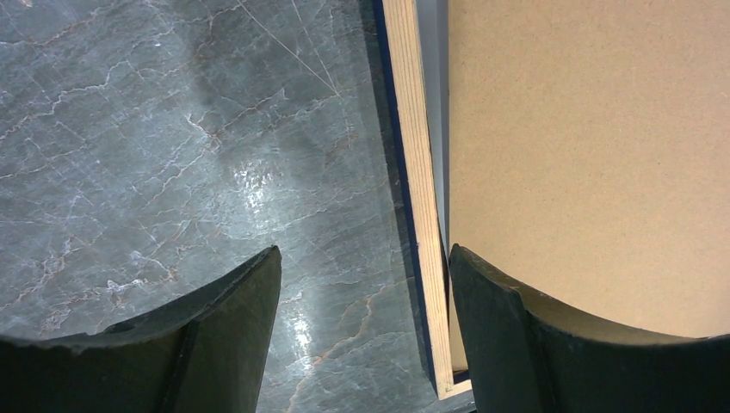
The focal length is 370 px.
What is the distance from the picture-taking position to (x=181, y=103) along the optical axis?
0.183 m

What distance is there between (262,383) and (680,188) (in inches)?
14.03

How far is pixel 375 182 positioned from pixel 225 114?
0.092 meters

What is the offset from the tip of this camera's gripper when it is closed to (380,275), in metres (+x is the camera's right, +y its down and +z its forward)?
(0.008, 0.029, 0.115)

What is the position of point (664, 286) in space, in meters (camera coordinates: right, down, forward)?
(0.270, 0.073, 0.341)

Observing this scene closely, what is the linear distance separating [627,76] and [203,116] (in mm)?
249

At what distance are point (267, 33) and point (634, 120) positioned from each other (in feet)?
0.776

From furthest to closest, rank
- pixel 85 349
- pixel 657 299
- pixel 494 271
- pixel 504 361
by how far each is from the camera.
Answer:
pixel 657 299, pixel 494 271, pixel 504 361, pixel 85 349

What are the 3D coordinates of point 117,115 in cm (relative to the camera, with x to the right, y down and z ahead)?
(-12.2, -4.5, 17.8)

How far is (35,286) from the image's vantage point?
0.206 meters

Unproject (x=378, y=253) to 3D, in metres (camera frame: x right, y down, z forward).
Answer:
(0.005, 0.031, 0.255)

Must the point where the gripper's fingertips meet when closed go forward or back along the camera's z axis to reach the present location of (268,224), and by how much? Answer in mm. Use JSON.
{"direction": "forward", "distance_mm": 75}

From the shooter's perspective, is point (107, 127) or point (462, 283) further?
point (107, 127)

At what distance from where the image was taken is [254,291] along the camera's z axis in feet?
0.368

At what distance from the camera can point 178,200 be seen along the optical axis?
204mm

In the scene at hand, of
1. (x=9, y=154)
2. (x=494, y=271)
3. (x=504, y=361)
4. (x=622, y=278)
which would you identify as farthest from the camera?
(x=622, y=278)

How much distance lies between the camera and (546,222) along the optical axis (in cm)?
26.8

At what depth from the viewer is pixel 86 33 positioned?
16.1 centimetres

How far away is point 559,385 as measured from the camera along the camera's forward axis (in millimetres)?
66

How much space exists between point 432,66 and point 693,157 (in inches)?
9.00

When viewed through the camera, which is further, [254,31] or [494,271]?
[254,31]

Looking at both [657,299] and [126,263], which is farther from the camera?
[657,299]

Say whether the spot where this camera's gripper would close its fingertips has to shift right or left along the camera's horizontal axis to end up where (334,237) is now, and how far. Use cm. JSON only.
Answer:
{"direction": "left", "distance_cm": 2.2}

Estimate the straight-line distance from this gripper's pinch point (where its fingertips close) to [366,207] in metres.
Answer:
0.089

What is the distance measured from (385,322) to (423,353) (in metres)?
0.056

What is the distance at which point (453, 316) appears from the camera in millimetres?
285

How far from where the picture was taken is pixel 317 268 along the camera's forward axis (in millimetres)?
248
